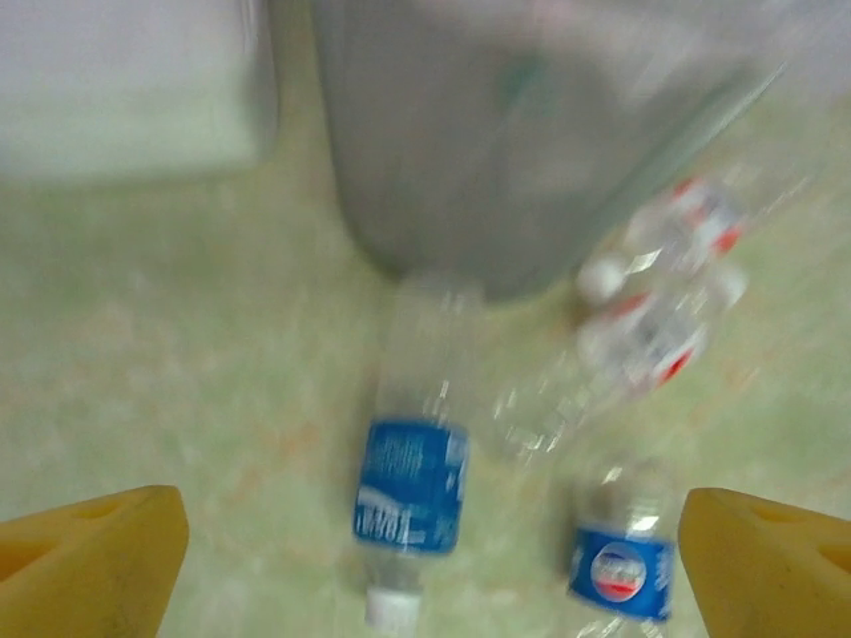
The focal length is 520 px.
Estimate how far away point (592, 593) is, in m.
0.29
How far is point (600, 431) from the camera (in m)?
0.38
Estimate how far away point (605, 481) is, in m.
0.36
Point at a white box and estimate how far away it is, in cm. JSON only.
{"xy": [125, 89], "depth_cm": 32.9}
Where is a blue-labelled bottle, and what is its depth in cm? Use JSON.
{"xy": [408, 499], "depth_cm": 28.6}
